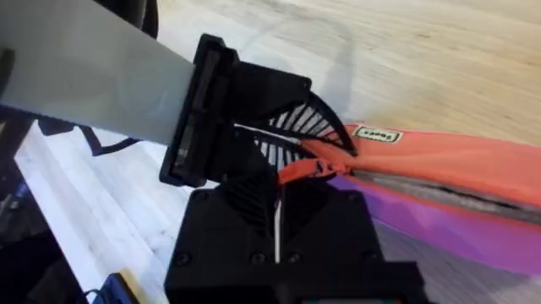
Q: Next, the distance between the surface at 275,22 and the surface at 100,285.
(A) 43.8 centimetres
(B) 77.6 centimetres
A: A
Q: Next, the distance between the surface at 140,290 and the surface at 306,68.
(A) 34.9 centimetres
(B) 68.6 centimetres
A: A
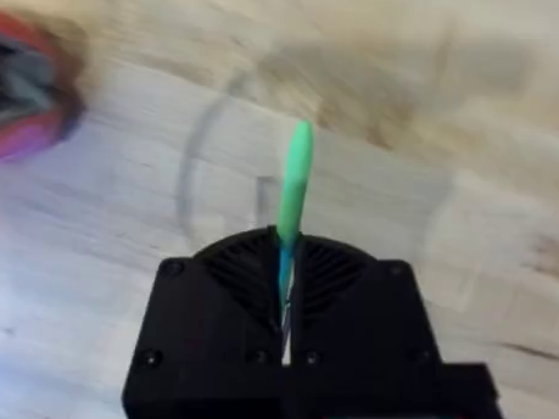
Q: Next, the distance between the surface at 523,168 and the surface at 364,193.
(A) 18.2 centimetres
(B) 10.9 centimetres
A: B
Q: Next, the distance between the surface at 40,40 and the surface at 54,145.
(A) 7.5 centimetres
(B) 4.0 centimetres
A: A
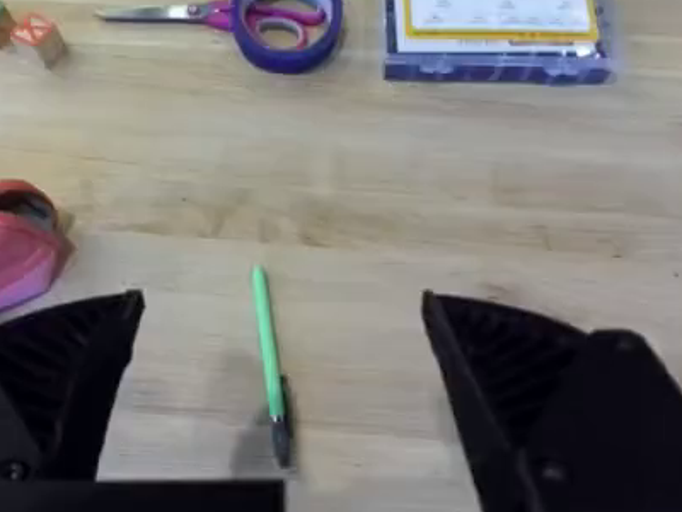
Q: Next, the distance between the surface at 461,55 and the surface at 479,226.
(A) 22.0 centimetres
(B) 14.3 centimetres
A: B
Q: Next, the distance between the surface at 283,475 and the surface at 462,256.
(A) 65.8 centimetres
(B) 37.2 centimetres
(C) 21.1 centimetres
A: C
